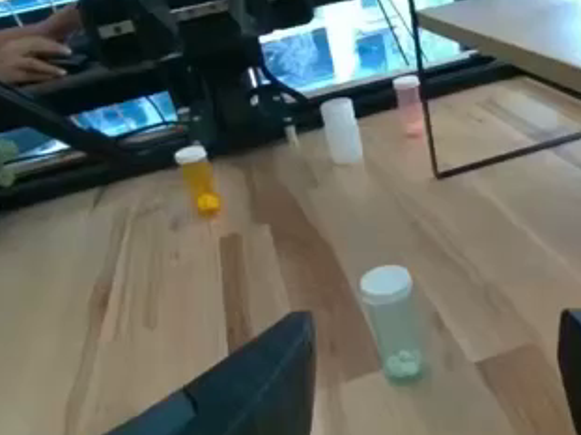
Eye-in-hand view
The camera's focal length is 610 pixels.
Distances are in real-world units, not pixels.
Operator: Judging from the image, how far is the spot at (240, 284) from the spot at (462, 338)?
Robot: 18.1 cm.
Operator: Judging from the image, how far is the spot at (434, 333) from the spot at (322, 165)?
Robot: 31.3 cm.
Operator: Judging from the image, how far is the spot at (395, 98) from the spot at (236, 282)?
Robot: 38.2 cm.
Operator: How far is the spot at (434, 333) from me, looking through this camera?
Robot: 35.0 cm.
